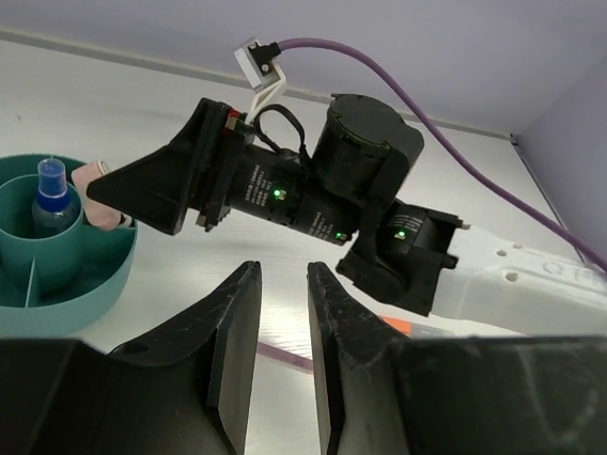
Operator: Which object has the greater depth, the point at [380, 297] or the point at [72, 96]?
Robot: The point at [72, 96].
Operator: Camera-to-point at [221, 28] range (cm)?
Robot: 62.0 cm.
Operator: Camera distance of the point at [115, 186] (cm)?
Robot: 28.7 cm.
Operator: I need to know: is the point at [394, 132] over 10 cm from the camera? Return a boolean.
Robot: True
Operator: Can you measure the point at [487, 265] to the point at [72, 96] (cm)?
Robot: 52.0 cm.
Operator: At what distance from the camera does the point at [487, 265] appear (cm)?
Robot: 28.0 cm.
